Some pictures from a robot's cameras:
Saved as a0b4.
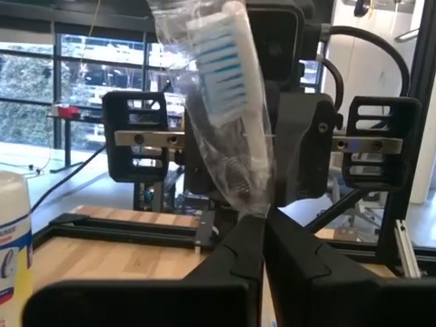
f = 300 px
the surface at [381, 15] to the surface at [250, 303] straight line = 4.88 metres
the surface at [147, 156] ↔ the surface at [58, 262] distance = 0.47 metres
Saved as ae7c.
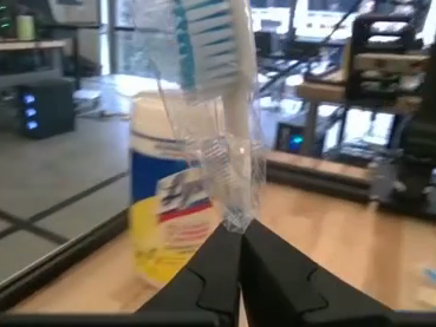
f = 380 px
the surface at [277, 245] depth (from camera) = 0.09 metres
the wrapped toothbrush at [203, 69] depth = 0.08 metres
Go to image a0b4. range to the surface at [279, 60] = 0.18 metres
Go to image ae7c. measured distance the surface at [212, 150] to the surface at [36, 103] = 3.80 metres
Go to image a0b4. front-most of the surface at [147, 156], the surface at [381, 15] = The surface at [147, 156]
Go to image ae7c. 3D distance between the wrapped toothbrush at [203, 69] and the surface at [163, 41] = 0.01 metres
